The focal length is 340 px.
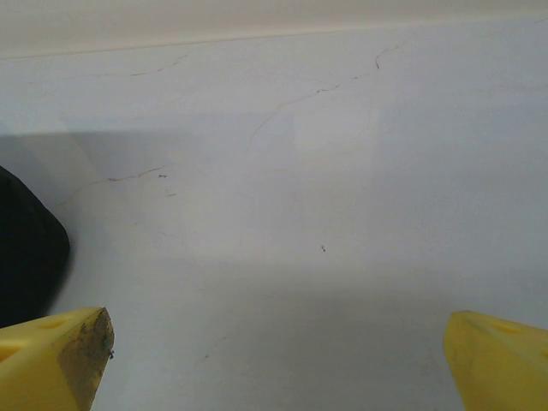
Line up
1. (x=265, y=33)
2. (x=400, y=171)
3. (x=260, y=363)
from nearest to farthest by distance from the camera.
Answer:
(x=260, y=363), (x=400, y=171), (x=265, y=33)

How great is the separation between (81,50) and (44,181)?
0.29 meters

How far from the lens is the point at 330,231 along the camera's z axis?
0.658ft

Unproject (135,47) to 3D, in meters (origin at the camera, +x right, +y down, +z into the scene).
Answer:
(-0.181, -0.210, 0.443)

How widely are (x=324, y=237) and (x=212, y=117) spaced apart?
0.16m

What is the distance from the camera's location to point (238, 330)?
169 millimetres

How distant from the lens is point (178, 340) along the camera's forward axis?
0.559ft

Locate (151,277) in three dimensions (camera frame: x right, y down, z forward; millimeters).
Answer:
(-71, 43, 197)

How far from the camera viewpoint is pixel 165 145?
0.28 metres

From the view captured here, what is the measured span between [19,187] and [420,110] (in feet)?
0.94

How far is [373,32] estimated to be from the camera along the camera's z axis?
1.196 feet

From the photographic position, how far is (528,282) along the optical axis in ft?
0.54

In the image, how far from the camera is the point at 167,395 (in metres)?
0.15

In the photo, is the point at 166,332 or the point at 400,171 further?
the point at 400,171

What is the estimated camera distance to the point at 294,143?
0.848 ft

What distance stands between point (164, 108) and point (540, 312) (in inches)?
12.43

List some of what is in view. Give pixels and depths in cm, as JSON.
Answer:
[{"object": "bag", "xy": [26, 248], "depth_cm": 18.9}]

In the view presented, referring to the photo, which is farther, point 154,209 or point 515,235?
point 154,209
